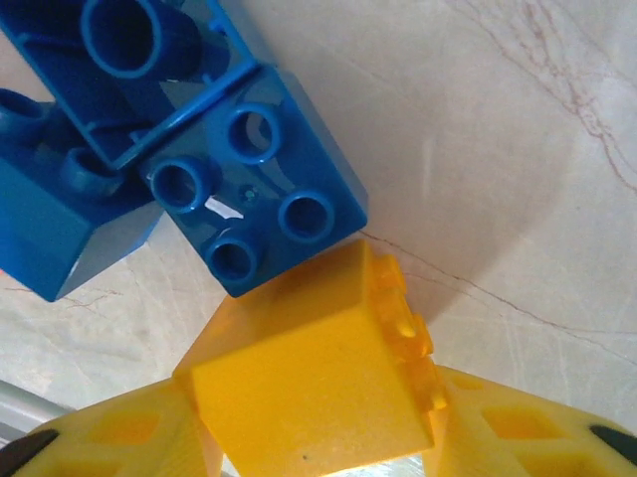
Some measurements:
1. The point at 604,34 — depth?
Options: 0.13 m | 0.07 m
0.07 m
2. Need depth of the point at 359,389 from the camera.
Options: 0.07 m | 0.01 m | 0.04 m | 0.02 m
0.07 m
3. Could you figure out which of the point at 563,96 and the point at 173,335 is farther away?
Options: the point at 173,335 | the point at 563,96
the point at 173,335
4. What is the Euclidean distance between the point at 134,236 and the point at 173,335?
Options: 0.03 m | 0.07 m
0.03 m
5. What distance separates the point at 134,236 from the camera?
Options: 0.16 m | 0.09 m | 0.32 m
0.09 m
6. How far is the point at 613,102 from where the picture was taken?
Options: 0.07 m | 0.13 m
0.07 m
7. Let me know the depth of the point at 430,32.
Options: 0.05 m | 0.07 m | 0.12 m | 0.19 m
0.07 m
